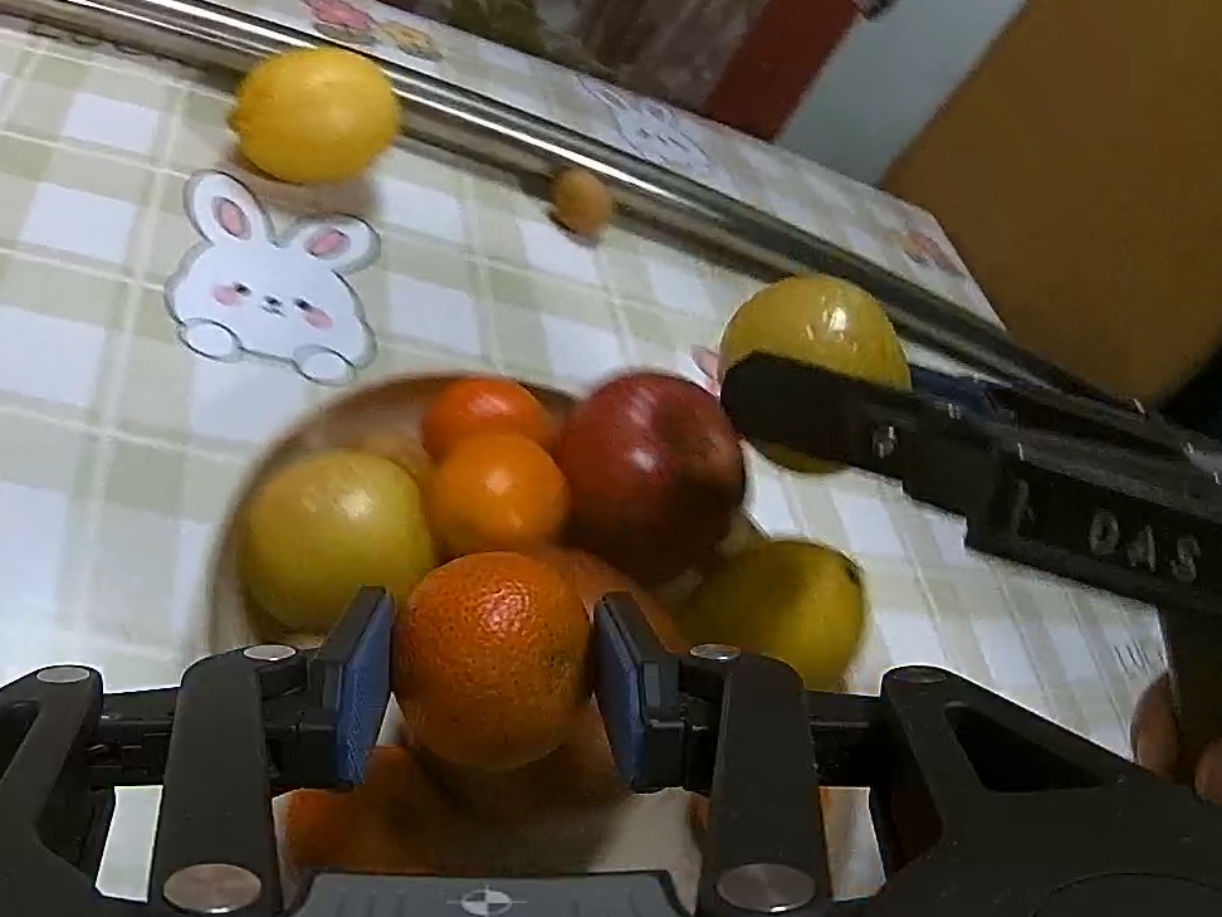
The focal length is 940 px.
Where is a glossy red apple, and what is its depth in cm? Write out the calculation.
Location: (649, 453)
Opposite edges: (631, 373), (676, 573)
Apparent size = sqrt((676 - 631)^2 + (573 - 373)^2) = 205 px
True size: about 5.4 cm
Depth = focal length * true size / apparent size = 940 * 5.4 / 205 = 24.8 cm
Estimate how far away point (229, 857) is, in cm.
6.4
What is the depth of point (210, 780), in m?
0.07
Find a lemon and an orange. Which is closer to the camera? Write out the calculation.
Lemon: at (314, 113), depth: about 31.5 cm
Orange: at (489, 635), depth: about 13.0 cm
Comparison: 13.0 < 31.5
Closer to the camera: orange
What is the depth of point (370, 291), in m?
0.32
